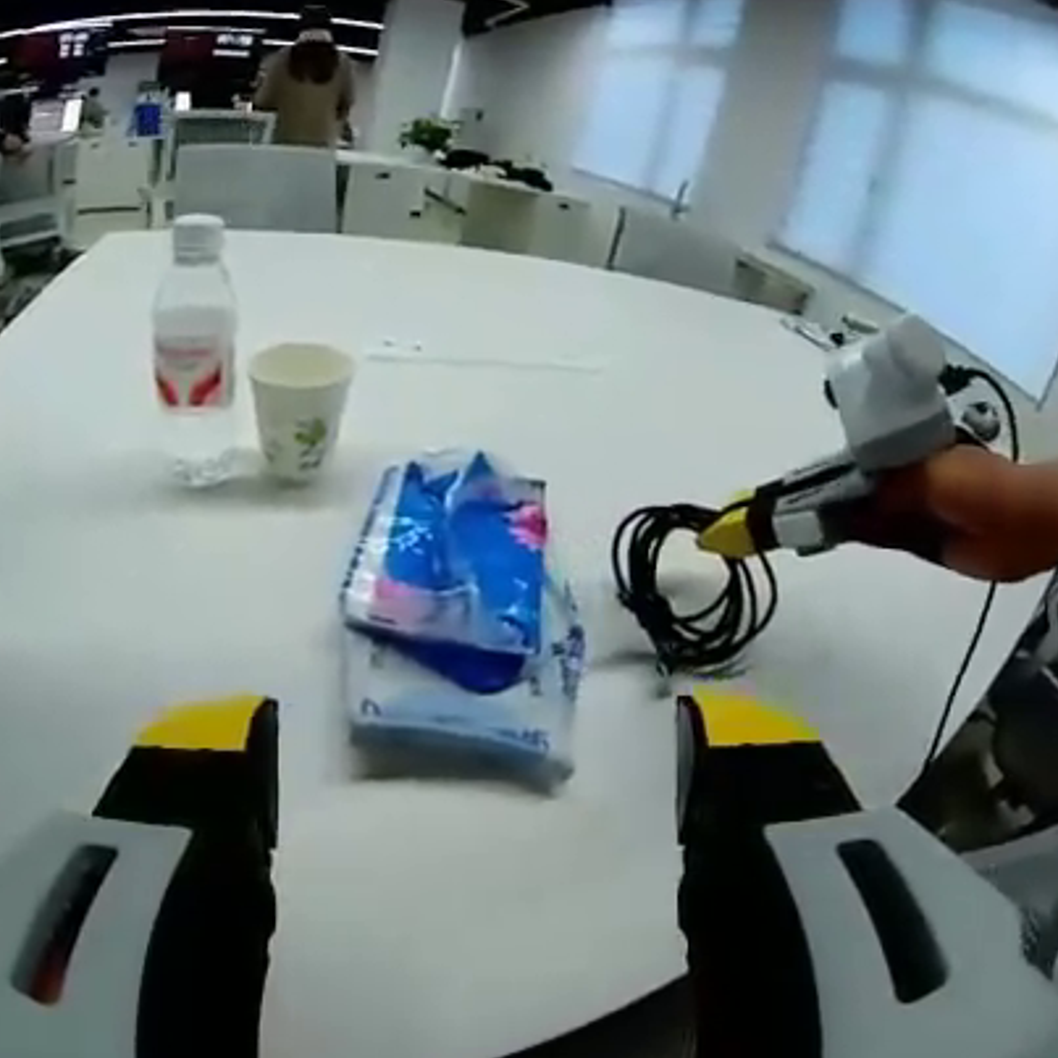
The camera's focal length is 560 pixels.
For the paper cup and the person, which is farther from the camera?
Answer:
the person
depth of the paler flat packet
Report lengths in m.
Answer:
about 0.234 m
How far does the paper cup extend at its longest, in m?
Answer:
about 0.095 m
